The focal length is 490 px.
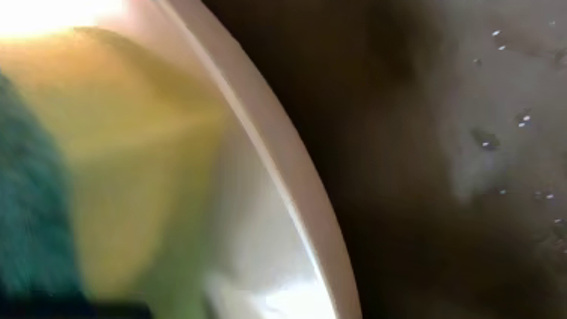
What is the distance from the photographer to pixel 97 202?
94 millimetres

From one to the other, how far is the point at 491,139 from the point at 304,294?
0.05 meters

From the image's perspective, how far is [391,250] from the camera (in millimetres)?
87

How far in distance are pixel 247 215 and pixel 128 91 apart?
33 mm

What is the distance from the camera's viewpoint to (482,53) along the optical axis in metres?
0.07

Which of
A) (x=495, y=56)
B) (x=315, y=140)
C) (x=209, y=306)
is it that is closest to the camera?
(x=495, y=56)

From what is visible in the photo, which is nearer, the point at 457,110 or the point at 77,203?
the point at 457,110

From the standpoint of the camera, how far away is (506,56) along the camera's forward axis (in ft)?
0.22

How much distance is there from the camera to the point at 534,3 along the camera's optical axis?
0.204 feet

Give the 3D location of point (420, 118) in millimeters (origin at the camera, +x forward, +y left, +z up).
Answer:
(77, -22, 7)

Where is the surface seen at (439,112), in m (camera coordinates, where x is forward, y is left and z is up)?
(0.075, -0.025, 0.008)

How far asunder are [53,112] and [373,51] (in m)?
0.05

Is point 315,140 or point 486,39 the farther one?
point 315,140

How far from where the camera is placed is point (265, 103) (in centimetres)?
8.8

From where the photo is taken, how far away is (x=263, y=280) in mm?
104

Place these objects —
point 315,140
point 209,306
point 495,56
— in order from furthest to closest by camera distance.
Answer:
point 209,306 → point 315,140 → point 495,56

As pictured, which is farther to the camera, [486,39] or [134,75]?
[134,75]

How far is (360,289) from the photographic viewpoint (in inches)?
3.70

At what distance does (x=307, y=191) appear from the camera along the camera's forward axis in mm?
87

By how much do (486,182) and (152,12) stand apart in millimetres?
71

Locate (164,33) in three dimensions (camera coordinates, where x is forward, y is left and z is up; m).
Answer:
(0.101, 0.023, 0.025)

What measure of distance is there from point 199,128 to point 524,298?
2.65 inches
